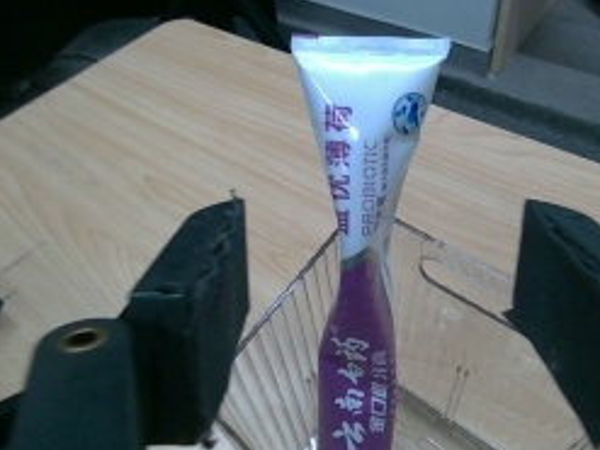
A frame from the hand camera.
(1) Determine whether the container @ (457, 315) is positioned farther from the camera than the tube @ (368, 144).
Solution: Yes.
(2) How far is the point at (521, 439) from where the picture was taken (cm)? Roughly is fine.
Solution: About 24 centimeters.
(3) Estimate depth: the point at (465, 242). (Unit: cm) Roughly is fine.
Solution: About 32 centimeters.
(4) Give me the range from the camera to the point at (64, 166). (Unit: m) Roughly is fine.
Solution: About 0.41 meters.
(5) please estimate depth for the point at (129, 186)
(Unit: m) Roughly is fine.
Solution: About 0.39 meters.
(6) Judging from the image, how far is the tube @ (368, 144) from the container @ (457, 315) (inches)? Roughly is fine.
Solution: About 3 inches.
